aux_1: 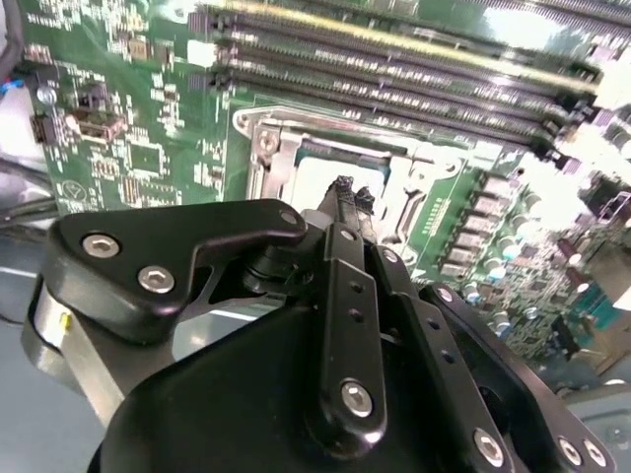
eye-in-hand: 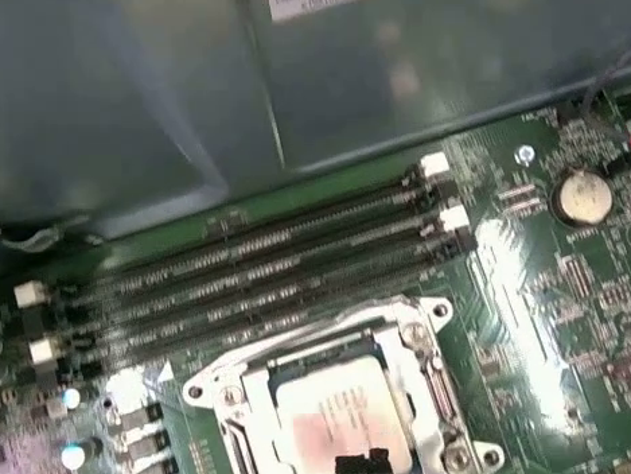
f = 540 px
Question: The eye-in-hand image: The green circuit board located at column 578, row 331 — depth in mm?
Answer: about 194 mm

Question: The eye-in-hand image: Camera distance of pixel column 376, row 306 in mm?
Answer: about 194 mm

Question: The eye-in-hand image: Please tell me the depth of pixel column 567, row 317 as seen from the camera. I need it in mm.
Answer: about 195 mm

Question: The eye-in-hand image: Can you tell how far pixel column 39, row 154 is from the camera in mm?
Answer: about 133 mm

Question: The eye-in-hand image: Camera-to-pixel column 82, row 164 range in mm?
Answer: about 145 mm

